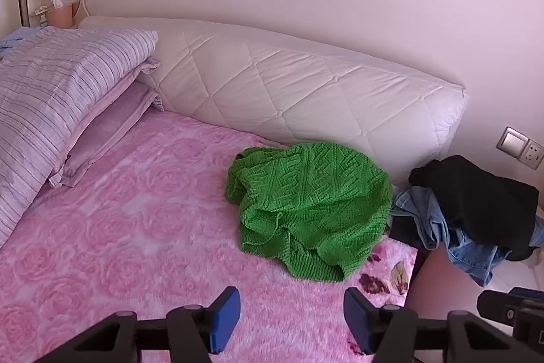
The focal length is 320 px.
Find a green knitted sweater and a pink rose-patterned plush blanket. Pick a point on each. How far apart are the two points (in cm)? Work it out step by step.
Green knitted sweater: pixel (315, 205), depth: about 68.2 cm
Pink rose-patterned plush blanket: pixel (143, 237), depth: about 59.7 cm
Difference in the image plane: about 36.2 cm
Depth difference = 68.2 - 59.7 = 8.5 cm
Distance = sqrt(difference in the image plane^2 + depth difference^2) = sqrt(36.2^2 + 8.5^2) = 37.2 cm
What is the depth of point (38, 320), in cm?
43.5
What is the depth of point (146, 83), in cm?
87.3
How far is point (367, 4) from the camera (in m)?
0.714
